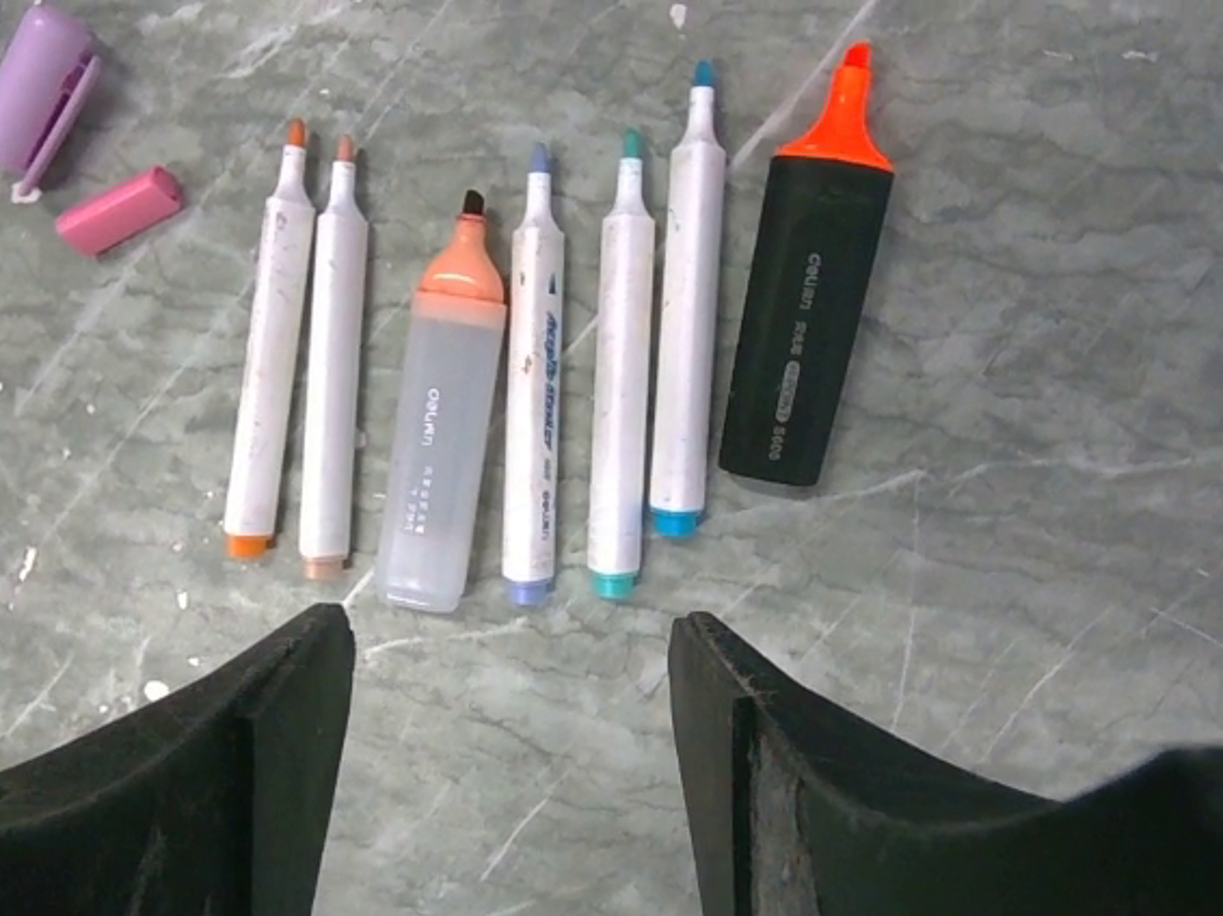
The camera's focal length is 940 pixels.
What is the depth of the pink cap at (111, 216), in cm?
24.4
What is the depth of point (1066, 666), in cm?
22.9
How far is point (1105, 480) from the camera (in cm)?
22.2
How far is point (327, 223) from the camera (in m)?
0.232
